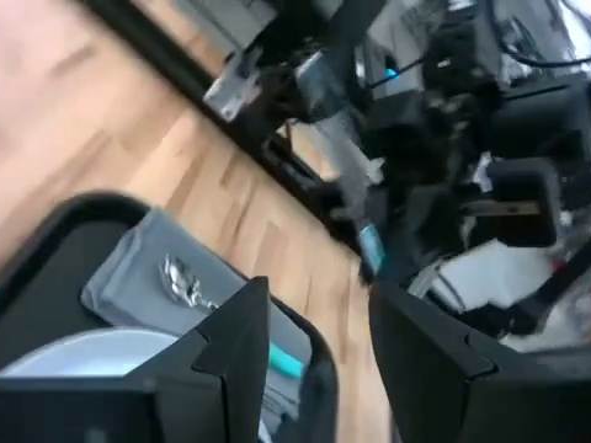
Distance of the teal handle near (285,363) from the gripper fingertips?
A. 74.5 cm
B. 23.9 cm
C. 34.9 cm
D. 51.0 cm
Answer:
C
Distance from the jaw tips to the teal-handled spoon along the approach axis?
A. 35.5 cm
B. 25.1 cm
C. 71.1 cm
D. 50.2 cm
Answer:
B
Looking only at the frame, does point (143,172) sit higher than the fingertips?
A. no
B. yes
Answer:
B
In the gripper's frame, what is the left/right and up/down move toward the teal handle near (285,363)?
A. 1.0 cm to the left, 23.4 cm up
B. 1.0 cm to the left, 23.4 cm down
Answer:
B
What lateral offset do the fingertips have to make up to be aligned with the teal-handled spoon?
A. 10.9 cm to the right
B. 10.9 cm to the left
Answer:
B
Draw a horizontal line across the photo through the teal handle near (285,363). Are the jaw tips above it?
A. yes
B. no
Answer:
A
